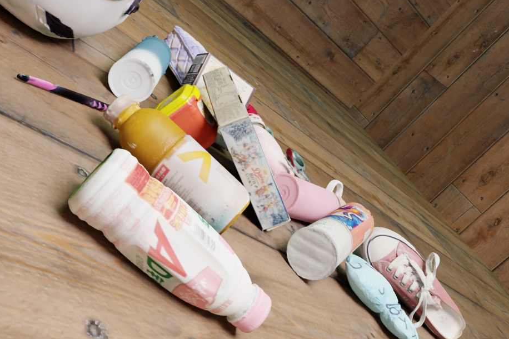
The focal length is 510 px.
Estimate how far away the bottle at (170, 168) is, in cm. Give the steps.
Edge pixels: (110, 103), (239, 215)
Real size across the line of sight ≈ 19.3 cm
Size in the image = √((239 - 110)² + (215 - 103)²) = 171 px
Distance = focal length × real size / size in the image = 510 × 19.3 / 171 = 57.6 cm
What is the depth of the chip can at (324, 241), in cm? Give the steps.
Edge pixels: (294, 272), (362, 205)
Real size across the line of sight ≈ 14.1 cm
Size in the image = √((362 - 294)² + (272 - 205)²) = 95 px
Distance = focal length × real size / size in the image = 510 × 14.1 / 95 = 75.7 cm
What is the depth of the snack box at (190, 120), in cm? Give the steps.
Edge pixels: (164, 99), (215, 140)
Real size across the line of sight ≈ 9.0 cm
Size in the image = √((215 - 164)² + (140 - 99)²) = 65 px
Distance = focal length × real size / size in the image = 510 × 9.0 / 65 = 70.6 cm
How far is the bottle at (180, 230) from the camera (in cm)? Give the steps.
Edge pixels: (90, 172), (263, 323)
Real size across the line of sight ≈ 20.0 cm
Size in the image = √((263 - 90)² + (323 - 172)²) = 230 px
Distance = focal length × real size / size in the image = 510 × 20.0 / 230 = 44.3 cm
